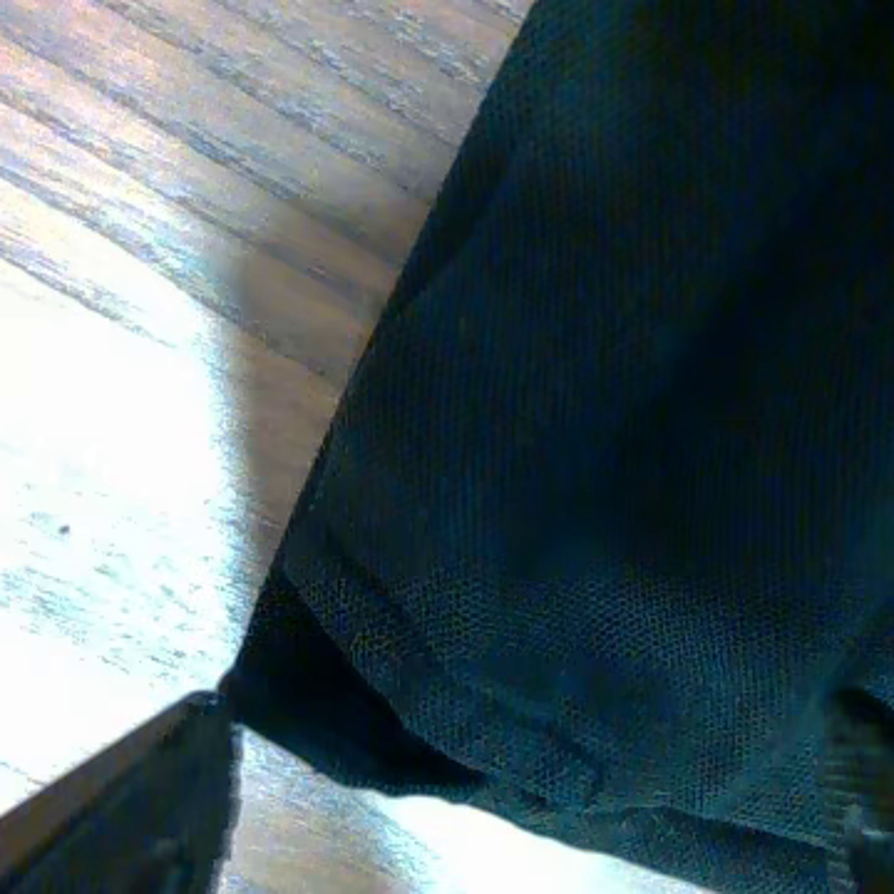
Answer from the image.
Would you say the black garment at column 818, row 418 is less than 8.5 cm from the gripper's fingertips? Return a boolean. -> True
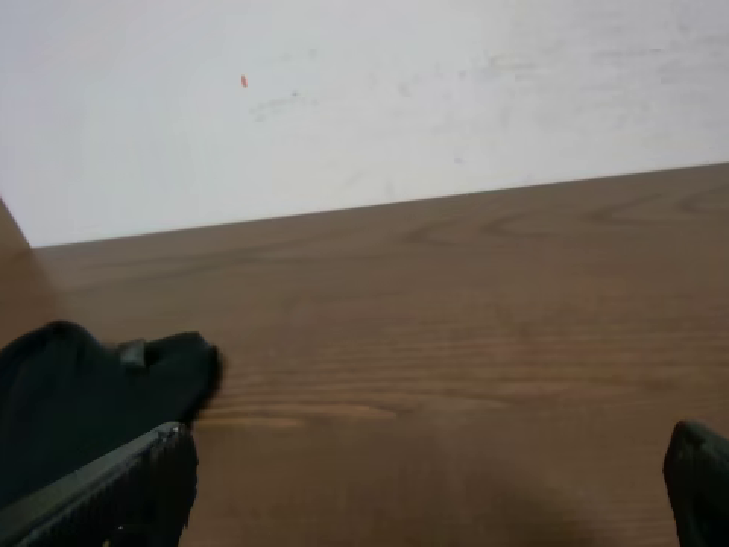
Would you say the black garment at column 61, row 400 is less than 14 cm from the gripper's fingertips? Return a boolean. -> False
